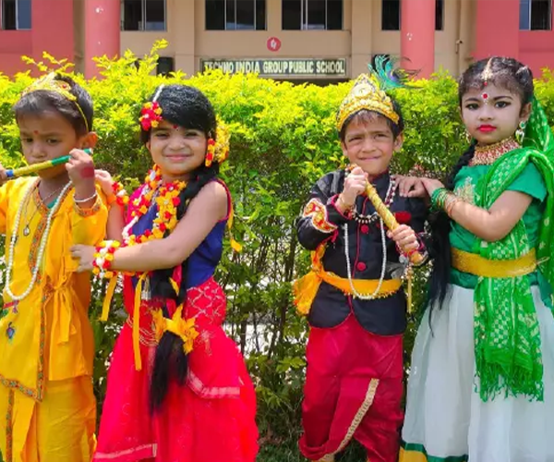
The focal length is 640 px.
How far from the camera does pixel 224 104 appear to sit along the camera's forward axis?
3033 mm

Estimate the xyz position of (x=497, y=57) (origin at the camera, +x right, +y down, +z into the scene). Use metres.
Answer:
(0.85, -0.67, 2.49)

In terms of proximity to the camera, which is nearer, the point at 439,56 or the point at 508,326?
the point at 508,326

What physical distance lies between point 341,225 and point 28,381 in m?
1.29

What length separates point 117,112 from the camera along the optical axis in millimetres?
2955

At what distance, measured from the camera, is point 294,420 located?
3.34 meters

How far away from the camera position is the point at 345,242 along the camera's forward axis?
99.7 inches

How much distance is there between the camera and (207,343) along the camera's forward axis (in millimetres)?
2283

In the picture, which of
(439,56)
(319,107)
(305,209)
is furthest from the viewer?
(439,56)

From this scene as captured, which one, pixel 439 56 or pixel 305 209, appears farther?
pixel 439 56

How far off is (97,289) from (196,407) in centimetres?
109

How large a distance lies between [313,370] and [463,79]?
1.29 m

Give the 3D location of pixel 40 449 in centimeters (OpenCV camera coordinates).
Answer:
(-86, 79, 234)

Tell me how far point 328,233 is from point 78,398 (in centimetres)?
112

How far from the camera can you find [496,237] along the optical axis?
2.34 meters

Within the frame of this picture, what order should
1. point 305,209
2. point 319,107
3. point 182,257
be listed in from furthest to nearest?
point 319,107 → point 305,209 → point 182,257

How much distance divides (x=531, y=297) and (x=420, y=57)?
11.1 meters

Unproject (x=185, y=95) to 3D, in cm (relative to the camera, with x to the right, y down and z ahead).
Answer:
(-32, -47, 226)

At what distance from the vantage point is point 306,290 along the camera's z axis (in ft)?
8.91

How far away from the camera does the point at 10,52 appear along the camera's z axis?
17.1 meters

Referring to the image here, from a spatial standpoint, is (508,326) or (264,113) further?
(264,113)

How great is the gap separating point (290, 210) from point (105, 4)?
11029 mm

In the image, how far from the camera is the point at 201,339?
228 centimetres
